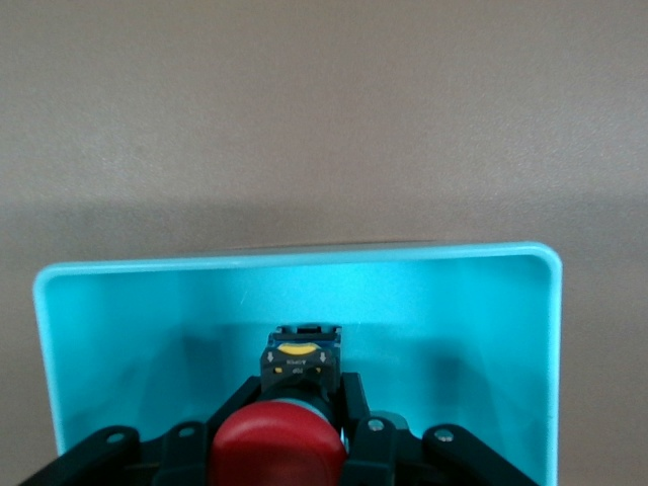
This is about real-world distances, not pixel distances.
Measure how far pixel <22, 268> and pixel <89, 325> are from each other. Around 9.2 centimetres.
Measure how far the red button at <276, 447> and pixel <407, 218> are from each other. Around 10.7 centimetres.
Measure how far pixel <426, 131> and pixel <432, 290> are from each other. Around 6.9 centimetres.
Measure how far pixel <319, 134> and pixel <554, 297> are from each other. Around 11.1 centimetres.
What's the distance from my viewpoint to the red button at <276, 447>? 10.1 centimetres or so.
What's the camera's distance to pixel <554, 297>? Depth: 10.2 centimetres.
